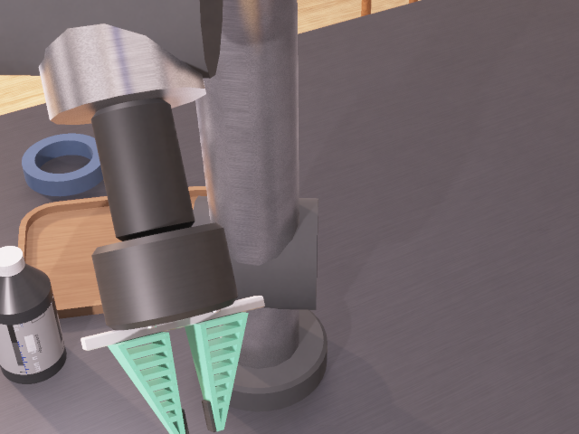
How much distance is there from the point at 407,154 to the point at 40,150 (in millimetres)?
494

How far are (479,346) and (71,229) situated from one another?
0.511 metres

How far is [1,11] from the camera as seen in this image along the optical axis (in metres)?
0.439

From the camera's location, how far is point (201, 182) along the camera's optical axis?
1.229m

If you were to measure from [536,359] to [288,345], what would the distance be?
268 mm

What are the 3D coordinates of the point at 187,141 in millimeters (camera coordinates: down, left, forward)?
(-105, 142, 1302)

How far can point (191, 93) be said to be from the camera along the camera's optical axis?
1.575ft

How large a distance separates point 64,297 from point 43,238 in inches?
4.41

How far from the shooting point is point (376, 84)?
141.7cm

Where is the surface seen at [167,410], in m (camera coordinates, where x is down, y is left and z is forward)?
(0.097, 0.061, 0.467)

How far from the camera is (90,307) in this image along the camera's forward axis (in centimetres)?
103.3

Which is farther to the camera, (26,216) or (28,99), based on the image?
(28,99)

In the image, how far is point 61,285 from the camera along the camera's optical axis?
107.3cm

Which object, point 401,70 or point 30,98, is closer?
point 401,70

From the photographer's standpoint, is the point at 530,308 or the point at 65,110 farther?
the point at 530,308

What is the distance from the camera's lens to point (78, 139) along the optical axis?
4.149 feet

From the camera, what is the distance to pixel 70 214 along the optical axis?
1.173 m
